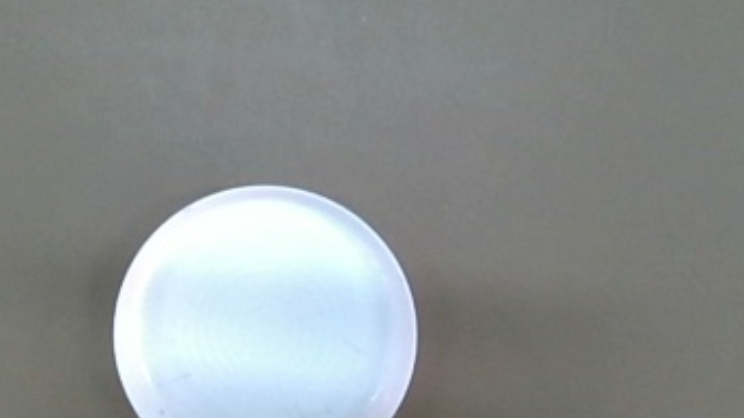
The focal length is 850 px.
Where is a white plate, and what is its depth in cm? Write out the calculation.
Location: (265, 307)
Edge pixels: (114, 334), (414, 334)
Span in the image = 414 - 114 = 300 px
Real span: about 18.3 cm
Distance from the camera = focal length * real span / span in the image = 850 * 18.3 / 300 = 51.9 cm
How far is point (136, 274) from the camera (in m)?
0.52
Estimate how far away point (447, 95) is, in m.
0.52
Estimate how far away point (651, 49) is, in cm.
51.0
